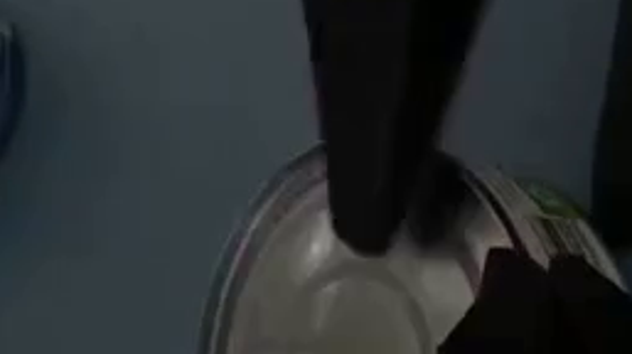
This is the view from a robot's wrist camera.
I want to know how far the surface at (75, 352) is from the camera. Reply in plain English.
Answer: Along the camera's viewing axis, the surface at (75, 352) is 8.8in out.
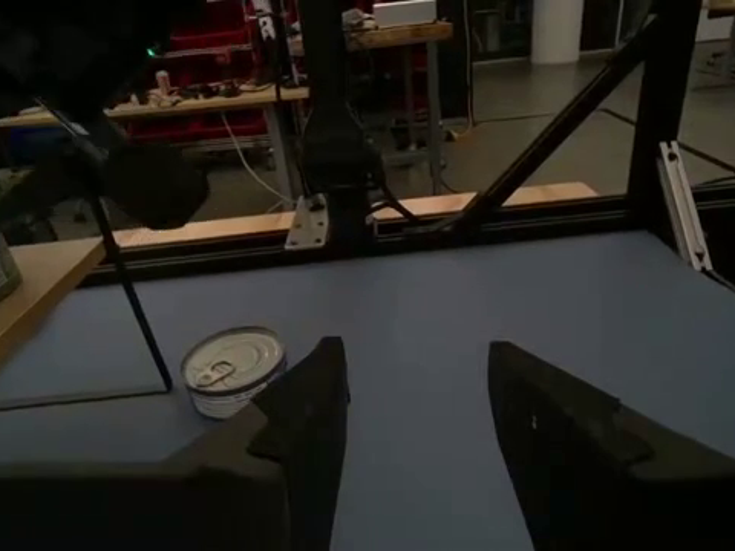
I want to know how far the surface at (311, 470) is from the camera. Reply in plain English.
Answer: Along the camera's viewing axis, the surface at (311, 470) is 2.9in out.
